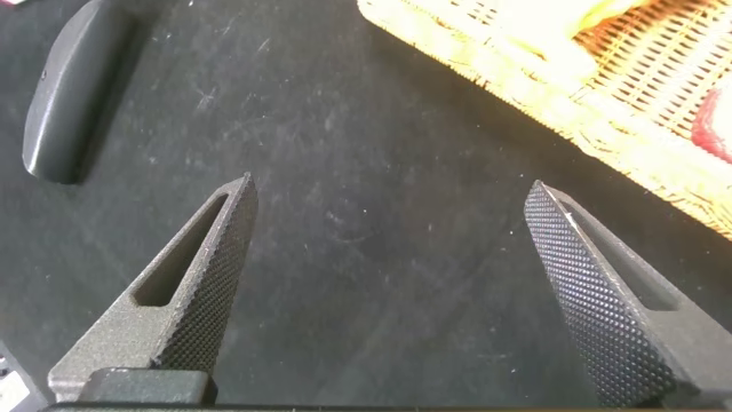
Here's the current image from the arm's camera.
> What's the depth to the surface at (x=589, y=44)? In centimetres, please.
About 24.8 centimetres.
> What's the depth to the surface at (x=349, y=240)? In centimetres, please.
About 28.6 centimetres.
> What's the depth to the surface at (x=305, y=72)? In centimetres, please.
About 30.7 centimetres.
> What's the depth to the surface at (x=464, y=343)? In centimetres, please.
About 25.7 centimetres.
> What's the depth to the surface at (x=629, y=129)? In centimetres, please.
About 18.4 centimetres.
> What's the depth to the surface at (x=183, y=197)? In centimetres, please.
About 32.7 centimetres.
